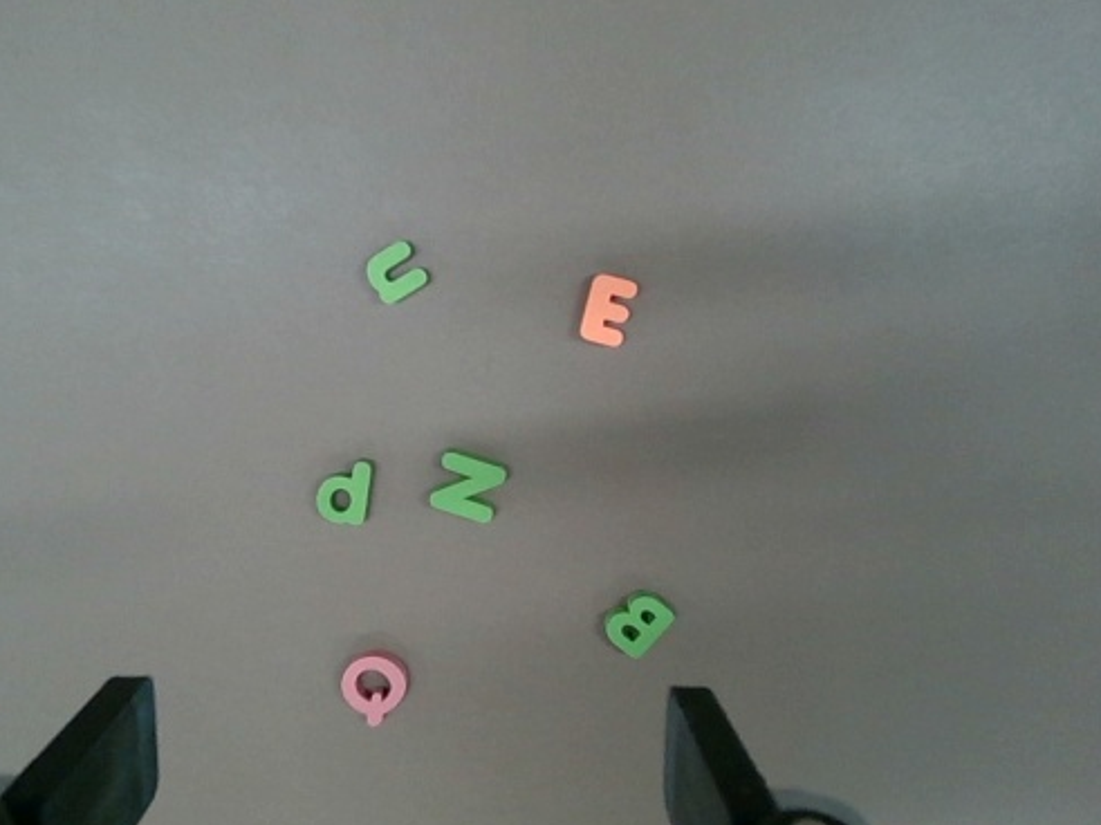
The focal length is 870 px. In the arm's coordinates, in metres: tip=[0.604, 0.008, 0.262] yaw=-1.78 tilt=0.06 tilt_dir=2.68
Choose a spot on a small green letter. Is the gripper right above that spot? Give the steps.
Small green letter: pixel (642, 619)
Going straight down, the gripper lands at: (454, 449)
Gap right in the picture ~ 0.092 m
Gap up in the picture ~ -0.089 m
Picture right, in the arm's axes = (cos(yaw), sin(yaw)) = (cos(-1.78), sin(-1.78)) = (-0.208, -0.978)
Picture up, in the arm's axes = (-sin(yaw), cos(yaw)) = (0.978, -0.208)
Move = gap right * picture right + gap up * picture up = 0.092 * (-0.208, -0.978) + (-0.089) * (0.978, -0.208) = (-0.106, -0.071) m
Goal = tip + move = (0.604, 0.008) + (-0.106, -0.071) = (0.498, -0.063) m
Length of the move = sqrt((-0.106)**2 + (-0.071)**2) = 0.128 m
Lined up (within 0.02 m)? 0.128 >= 0.02, so no
